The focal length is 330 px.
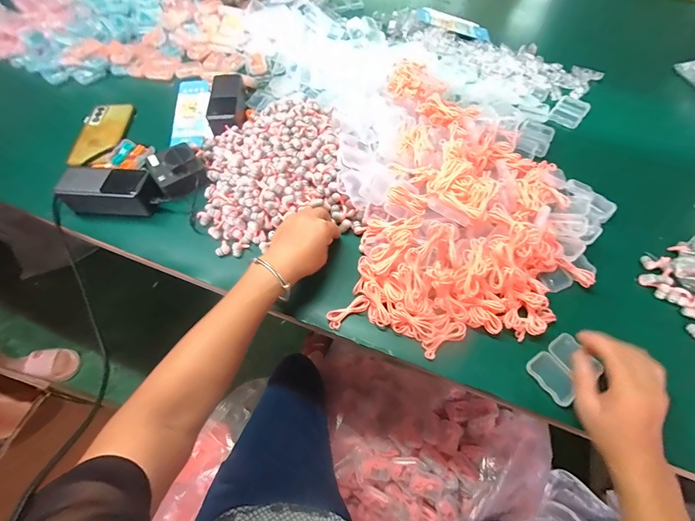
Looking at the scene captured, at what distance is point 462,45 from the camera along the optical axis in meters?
0.73

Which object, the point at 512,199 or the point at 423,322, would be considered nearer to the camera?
the point at 423,322

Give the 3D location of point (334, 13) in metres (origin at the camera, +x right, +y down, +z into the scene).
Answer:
(-0.031, -0.600, 0.802)

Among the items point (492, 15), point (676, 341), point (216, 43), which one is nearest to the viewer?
point (676, 341)

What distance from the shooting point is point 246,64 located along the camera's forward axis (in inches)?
27.19

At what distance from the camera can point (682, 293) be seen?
0.43 metres

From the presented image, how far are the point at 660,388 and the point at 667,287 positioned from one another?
0.618ft

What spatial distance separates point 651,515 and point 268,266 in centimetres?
41.8

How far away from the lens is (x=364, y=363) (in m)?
0.74

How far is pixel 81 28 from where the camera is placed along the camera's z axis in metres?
0.65

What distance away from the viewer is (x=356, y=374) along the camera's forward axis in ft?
2.40

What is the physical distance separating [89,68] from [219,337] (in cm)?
65.8

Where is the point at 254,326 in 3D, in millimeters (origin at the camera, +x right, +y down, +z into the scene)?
(-102, 72, 362)

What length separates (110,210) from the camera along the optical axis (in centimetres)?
50.4

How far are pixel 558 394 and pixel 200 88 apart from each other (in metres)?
0.76

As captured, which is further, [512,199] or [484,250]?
[512,199]

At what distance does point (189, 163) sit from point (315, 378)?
0.42m

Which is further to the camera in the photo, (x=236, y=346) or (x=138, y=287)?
(x=138, y=287)

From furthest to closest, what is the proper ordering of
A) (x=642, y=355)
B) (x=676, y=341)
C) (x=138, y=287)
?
(x=138, y=287) → (x=676, y=341) → (x=642, y=355)

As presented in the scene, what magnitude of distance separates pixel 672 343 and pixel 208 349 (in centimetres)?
55.8

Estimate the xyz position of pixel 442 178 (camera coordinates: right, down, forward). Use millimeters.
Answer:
(124, -107, 429)

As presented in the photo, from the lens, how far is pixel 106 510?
8.63 inches

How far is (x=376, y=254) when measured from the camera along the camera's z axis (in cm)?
42.2
